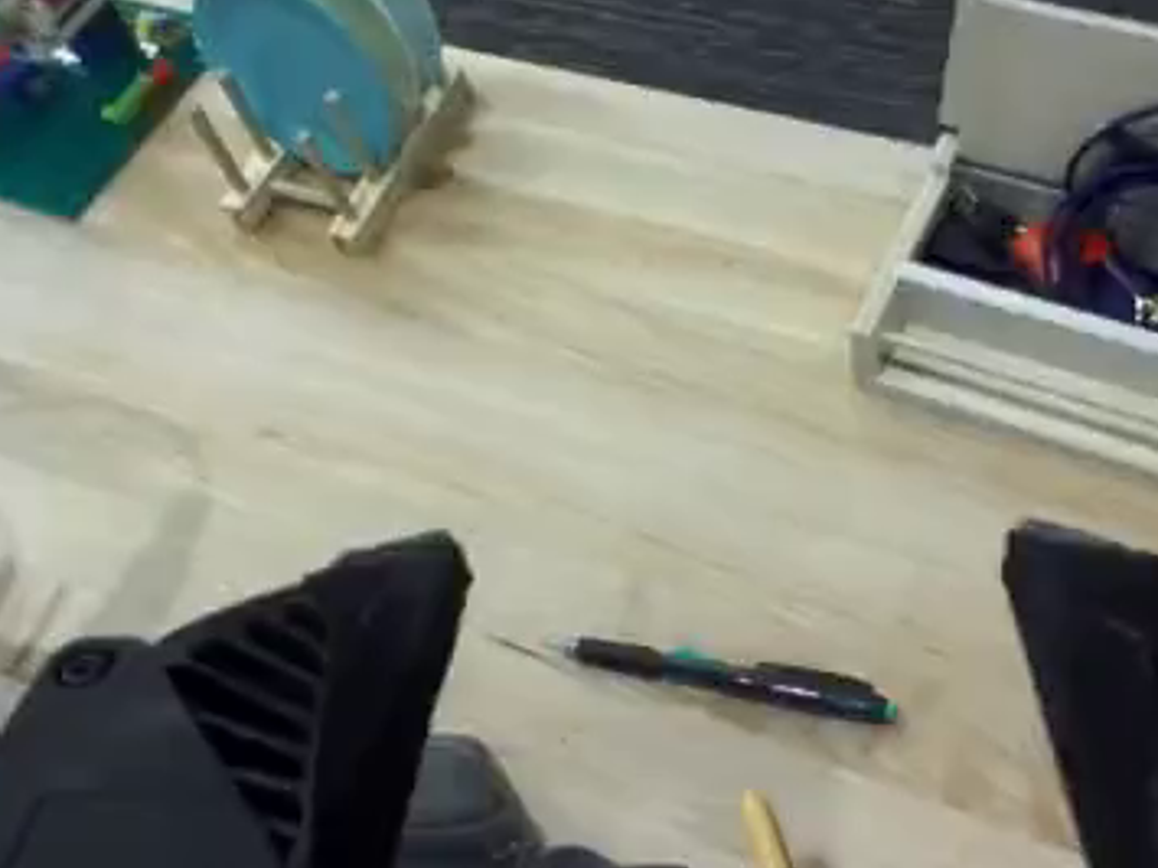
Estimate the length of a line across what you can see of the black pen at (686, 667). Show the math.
True size ≈ 13.5 cm
Edge pixels: (566, 646), (896, 706)
Size in the image = √((896 − 566)² + (706 − 646)²) = 335 px
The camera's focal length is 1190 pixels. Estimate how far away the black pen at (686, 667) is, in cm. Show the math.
Depth = focal length × true size ÷ size in the image = 1190 × 13.5 ÷ 335 = 48.0 cm
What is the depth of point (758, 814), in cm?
44.6
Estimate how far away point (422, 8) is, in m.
0.589
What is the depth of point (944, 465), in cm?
51.7
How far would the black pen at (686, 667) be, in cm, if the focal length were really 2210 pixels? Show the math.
Depth = focal length × true size ÷ size in the image = 2210 × 13.5 ÷ 335 = 89.1 cm
